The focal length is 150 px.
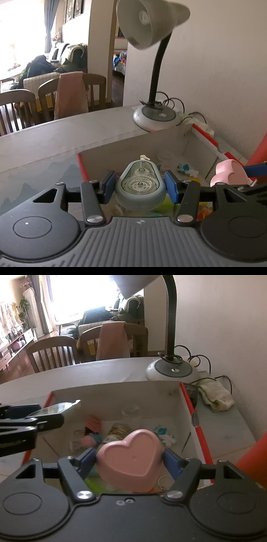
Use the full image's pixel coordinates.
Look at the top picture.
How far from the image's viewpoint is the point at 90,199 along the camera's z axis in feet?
0.257

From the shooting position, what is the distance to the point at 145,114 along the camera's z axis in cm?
50.8

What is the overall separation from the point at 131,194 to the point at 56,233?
0.264ft

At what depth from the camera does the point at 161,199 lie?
0.119m

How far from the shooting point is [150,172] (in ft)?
0.473

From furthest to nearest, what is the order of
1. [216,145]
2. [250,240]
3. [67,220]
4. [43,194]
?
[216,145] > [43,194] > [67,220] > [250,240]

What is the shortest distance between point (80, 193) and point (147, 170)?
0.073 meters

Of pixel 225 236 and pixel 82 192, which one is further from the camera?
pixel 82 192

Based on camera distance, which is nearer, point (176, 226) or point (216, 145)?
point (176, 226)

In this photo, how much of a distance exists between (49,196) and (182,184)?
93mm

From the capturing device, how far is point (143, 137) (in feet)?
1.023

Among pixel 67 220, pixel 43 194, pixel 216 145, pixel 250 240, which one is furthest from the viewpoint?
pixel 216 145

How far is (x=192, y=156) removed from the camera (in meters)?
0.376

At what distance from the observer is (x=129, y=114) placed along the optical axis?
0.582 m

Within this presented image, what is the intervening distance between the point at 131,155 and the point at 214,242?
284mm

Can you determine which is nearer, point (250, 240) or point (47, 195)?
point (250, 240)

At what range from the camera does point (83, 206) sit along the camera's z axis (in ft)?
0.232

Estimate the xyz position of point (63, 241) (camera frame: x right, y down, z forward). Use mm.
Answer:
(-27, 39, 42)

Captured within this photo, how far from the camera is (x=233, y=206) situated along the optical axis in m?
0.058

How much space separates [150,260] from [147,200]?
0.080 m

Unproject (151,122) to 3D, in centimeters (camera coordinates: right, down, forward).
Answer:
(5.6, -3.3, 47.2)

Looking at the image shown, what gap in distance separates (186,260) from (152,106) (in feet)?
1.696

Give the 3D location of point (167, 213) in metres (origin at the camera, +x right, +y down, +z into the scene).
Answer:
(0.064, 0.152, 0.258)
